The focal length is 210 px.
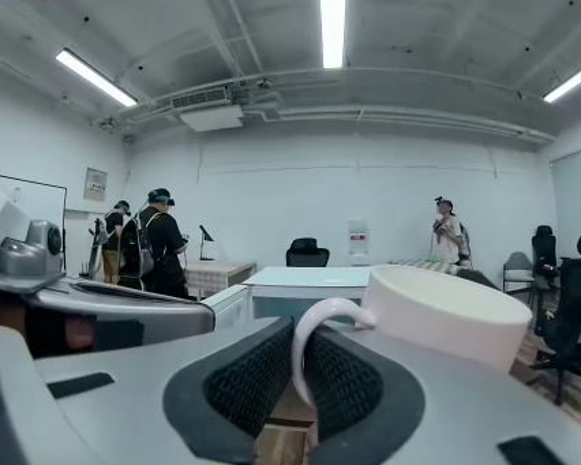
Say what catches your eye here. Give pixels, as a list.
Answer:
- cup (452, 312)

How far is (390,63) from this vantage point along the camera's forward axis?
2.29 m

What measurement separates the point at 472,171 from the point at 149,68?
5.15 metres

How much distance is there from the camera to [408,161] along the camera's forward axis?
8.861 feet

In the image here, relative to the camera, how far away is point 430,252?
250.7 centimetres

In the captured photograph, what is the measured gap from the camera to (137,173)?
11.587 feet

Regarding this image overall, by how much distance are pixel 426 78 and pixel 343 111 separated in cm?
153.2

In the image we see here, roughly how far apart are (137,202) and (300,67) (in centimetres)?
375.1

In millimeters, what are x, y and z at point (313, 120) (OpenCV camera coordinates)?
(339, -1754, 2971)

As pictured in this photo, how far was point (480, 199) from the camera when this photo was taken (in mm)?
2478

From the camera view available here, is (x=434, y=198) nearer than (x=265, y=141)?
Yes

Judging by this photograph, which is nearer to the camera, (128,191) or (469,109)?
(469,109)

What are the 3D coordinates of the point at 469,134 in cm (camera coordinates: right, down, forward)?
(297.0, -161.9, 252.5)

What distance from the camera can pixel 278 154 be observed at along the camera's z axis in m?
3.05

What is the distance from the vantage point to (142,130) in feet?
11.22

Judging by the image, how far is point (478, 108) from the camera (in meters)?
2.28

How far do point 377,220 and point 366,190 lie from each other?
18.06 inches

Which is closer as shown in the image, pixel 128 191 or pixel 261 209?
pixel 261 209
